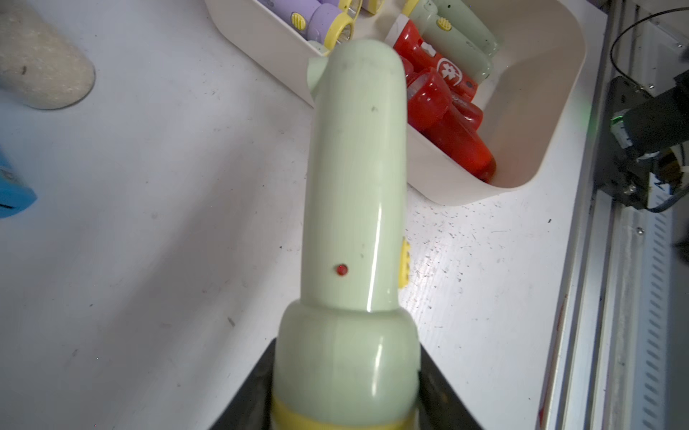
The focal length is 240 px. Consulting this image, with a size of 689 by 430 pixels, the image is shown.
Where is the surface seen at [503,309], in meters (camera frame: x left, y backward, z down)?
(-0.166, -0.249, 0.096)

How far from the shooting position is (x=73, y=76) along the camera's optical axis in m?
0.202

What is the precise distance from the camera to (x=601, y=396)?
0.805 ft

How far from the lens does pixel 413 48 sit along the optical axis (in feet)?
0.845

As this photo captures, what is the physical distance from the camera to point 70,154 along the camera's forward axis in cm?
20.5

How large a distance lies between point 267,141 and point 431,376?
0.751ft

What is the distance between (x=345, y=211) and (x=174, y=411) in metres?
0.212

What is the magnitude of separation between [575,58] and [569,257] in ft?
0.670

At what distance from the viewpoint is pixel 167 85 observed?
0.237 meters

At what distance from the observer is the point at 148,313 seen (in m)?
0.188

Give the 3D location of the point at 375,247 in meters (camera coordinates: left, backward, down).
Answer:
(-0.010, -0.073, 0.011)

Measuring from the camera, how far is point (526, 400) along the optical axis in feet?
0.756

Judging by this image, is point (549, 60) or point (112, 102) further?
point (549, 60)

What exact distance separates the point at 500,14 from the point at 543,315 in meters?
0.343

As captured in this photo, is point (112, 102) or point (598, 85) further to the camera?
point (598, 85)

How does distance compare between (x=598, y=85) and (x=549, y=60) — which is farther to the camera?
(x=598, y=85)

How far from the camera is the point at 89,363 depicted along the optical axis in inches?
6.83

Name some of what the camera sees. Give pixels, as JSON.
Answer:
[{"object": "cream-white tray", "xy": [540, 111]}]
